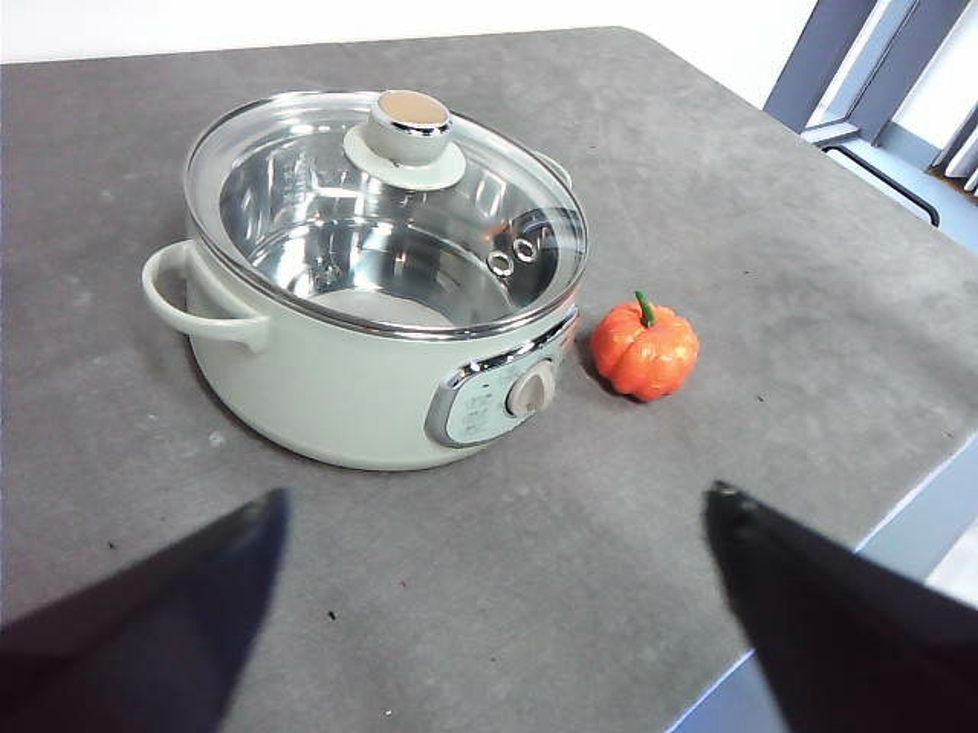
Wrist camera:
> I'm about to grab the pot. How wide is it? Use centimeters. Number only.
23
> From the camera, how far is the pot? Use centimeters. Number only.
36
